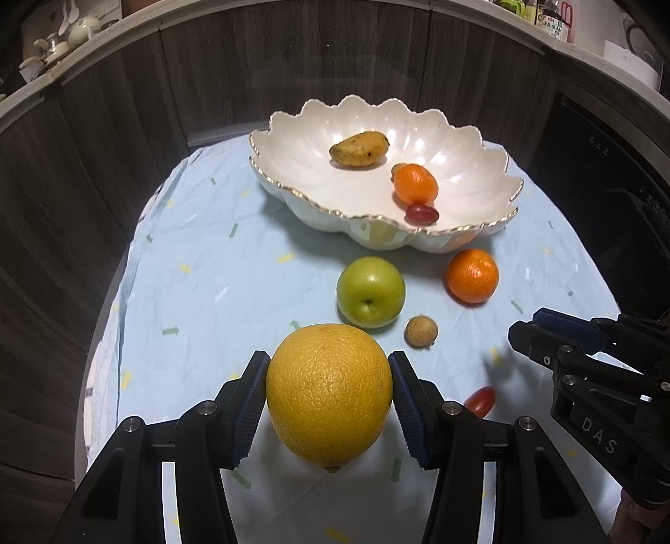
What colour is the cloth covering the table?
Light blue
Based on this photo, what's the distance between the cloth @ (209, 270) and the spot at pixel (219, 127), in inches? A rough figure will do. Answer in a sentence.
The distance of the cloth @ (209, 270) from the spot at pixel (219, 127) is about 20 inches.
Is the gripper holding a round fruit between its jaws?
Yes, a round fruit is held between the gripper's jaws.
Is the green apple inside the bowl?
No, it's outside the bowl.
